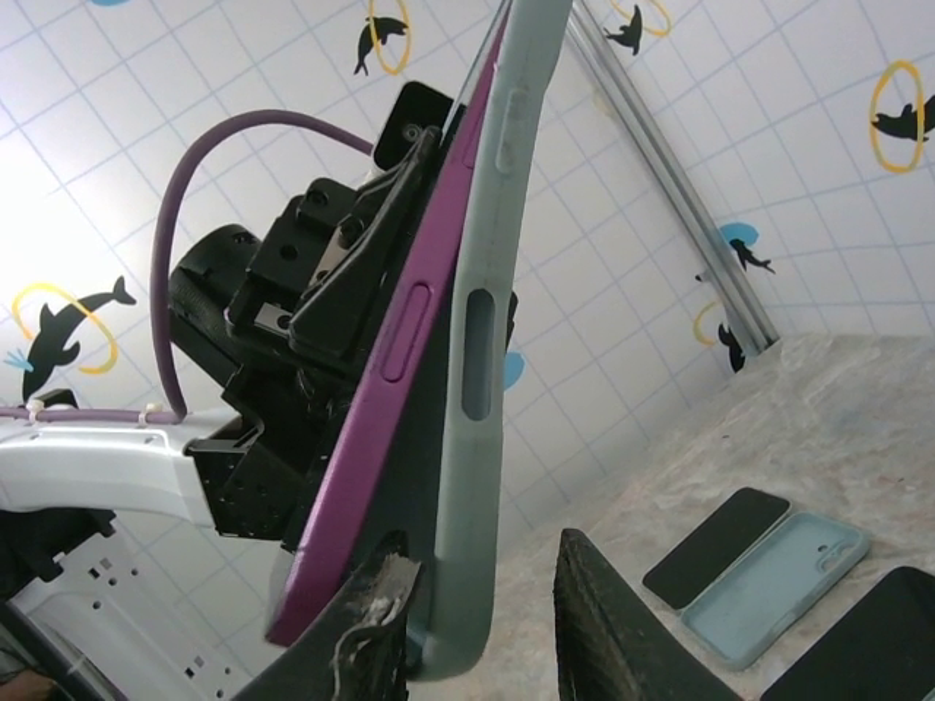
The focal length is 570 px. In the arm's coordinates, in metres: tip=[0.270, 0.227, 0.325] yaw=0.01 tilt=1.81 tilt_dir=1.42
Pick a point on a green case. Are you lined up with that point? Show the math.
Green case: at (490, 292)
Where the gripper would land, going straight down: (485, 560)
Gap right in the picture ≈ 0.024 m
Gap up in the picture ≈ 0.007 m
Picture right, in the arm's axes = (cos(yaw), sin(yaw)) = (cos(0.01), sin(0.01)) = (1.000, 0.010)
Picture up, in the arm's axes = (-sin(yaw), cos(yaw)) = (-0.010, 1.000)
Move = gap right * picture right + gap up * picture up = 0.024 * (1.000, 0.010) + 0.007 * (-0.010, 1.000) = (0.024, 0.007) m
Target = tip + move = (0.270, 0.227) + (0.024, 0.007) = (0.294, 0.234) m
Distance to move = sqrt(0.024^2 + 0.007^2) = 0.025 m
Lined up (within 0.02 m)? 0.025 >= 0.02, so no
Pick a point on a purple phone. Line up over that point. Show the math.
Purple phone: at (396, 367)
Where the gripper would land, going straight down: (485, 560)
Gap right in the picture ≈ -0.001 m
Gap up in the picture ≈ 0.031 m
Picture right, in the arm's axes = (cos(yaw), sin(yaw)) = (cos(0.01), sin(0.01)) = (1.000, 0.010)
Picture up, in the arm's axes = (-sin(yaw), cos(yaw)) = (-0.010, 1.000)
Move = gap right * picture right + gap up * picture up = -0.001 * (1.000, 0.010) + 0.031 * (-0.010, 1.000) = (-0.001, 0.031) m
Target = tip + move = (0.270, 0.227) + (-0.001, 0.031) = (0.269, 0.258) m
Distance to move = sqrt((-0.001)^2 + 0.031^2) = 0.031 m
Lined up before moving (within 0.02 m)? 0.031 >= 0.02, so no
